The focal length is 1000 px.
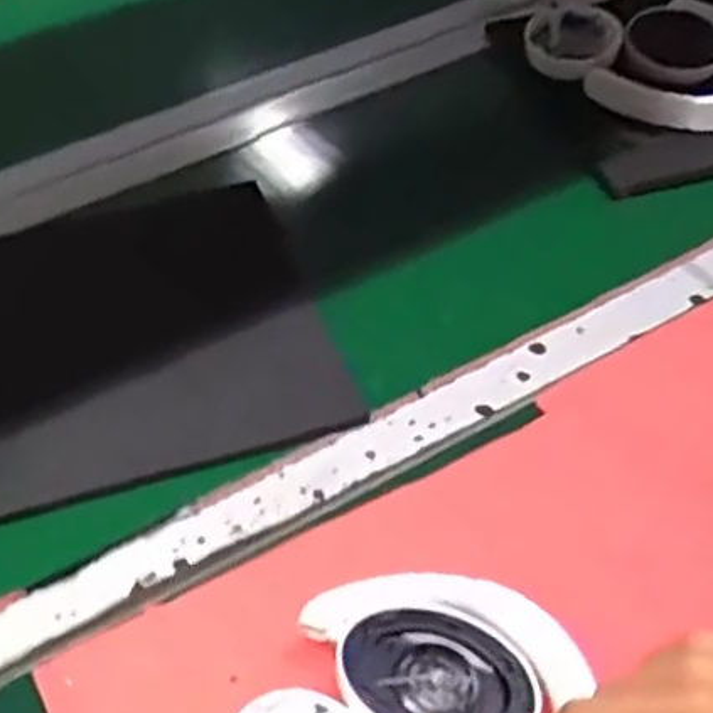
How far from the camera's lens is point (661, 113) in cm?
82.0

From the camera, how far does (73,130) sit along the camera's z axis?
4.000 ft

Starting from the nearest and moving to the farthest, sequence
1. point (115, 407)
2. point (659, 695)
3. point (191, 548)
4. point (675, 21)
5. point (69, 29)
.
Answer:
point (659, 695), point (191, 548), point (115, 407), point (675, 21), point (69, 29)

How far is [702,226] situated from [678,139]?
7.1 cm

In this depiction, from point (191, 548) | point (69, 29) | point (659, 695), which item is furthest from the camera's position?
point (69, 29)

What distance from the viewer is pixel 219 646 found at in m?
0.51

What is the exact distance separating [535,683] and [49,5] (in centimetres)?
88.8

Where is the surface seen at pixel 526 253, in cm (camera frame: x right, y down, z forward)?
(13.3, -7.9, 80.6)

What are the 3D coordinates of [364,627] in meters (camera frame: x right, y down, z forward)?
(0.004, 0.132, 0.476)

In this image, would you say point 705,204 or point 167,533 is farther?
point 705,204

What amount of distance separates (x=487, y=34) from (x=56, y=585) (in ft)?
2.01

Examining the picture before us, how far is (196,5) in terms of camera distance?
113.3cm

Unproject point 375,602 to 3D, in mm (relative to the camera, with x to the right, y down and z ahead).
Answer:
(9, 124, 494)

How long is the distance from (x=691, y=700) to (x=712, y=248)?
41.9 cm

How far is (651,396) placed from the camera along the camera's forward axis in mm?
603

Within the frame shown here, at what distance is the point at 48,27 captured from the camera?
1092mm

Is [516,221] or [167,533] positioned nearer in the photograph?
[167,533]

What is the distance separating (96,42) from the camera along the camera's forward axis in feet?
3.67

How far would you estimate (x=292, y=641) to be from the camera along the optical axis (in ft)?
1.68

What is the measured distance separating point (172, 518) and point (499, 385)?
0.23 metres

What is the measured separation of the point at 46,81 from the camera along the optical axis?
115.5cm

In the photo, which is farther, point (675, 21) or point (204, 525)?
point (675, 21)
